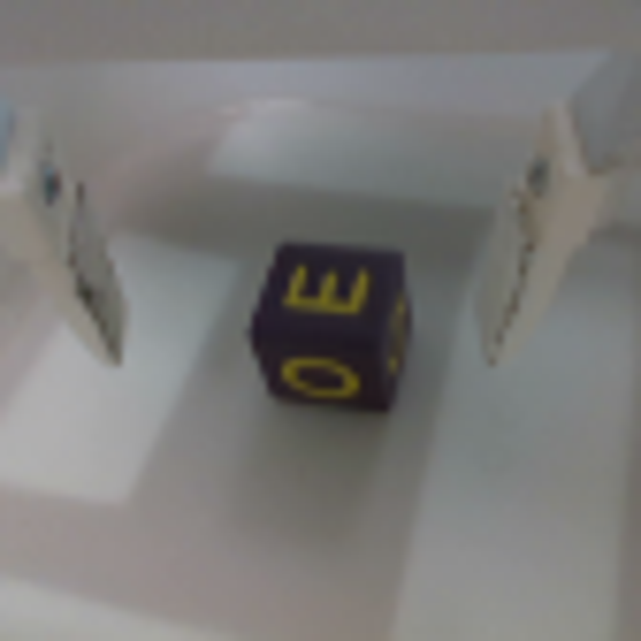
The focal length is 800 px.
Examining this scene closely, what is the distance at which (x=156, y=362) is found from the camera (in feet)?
0.798

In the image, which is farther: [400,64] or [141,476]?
[400,64]

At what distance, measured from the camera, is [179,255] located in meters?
0.267

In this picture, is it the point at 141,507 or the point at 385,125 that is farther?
the point at 385,125

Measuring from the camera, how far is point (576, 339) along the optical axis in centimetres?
23.1

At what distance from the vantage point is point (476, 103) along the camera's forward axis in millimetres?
293

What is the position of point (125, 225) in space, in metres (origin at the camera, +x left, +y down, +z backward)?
(0.070, -0.033, -0.277)

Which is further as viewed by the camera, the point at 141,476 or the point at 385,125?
the point at 385,125

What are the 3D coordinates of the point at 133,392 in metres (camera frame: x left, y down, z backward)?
(0.057, 0.021, -0.238)

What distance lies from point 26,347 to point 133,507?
0.070 m

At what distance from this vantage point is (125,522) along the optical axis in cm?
21.3

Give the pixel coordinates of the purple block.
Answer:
(324, 331)

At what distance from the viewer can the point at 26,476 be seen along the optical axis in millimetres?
225

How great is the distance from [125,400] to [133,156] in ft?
0.340

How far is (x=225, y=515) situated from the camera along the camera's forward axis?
0.211 metres

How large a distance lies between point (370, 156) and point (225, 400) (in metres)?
0.106

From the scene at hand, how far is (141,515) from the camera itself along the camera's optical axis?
21.4cm

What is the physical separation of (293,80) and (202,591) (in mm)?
196
